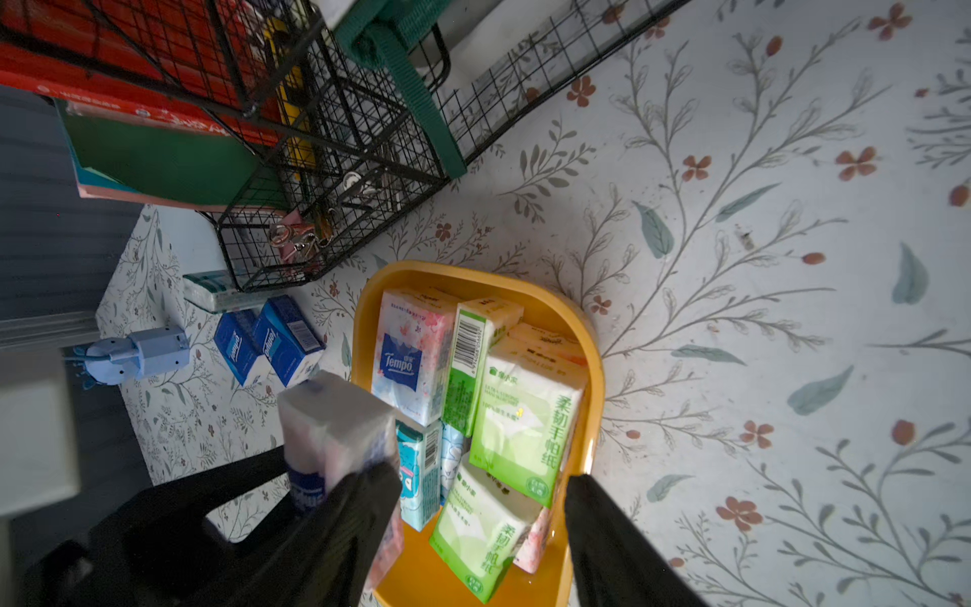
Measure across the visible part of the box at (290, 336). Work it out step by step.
Real size ≈ 5.6 cm
Opposite edges: (264, 354), (309, 325)
Apparent size = √((309 − 264)² + (354 − 325)²) = 54 px
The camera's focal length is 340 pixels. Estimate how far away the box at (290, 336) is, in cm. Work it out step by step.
Distance from the camera = focal length × real size ÷ apparent size = 340 × 5.6 ÷ 54 = 35.3 cm
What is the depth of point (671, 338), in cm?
20.8
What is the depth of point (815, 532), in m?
0.185
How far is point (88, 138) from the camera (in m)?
0.240
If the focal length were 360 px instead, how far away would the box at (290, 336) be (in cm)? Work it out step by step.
Distance from the camera = focal length × real size ÷ apparent size = 360 × 5.6 ÷ 54 = 37.3 cm
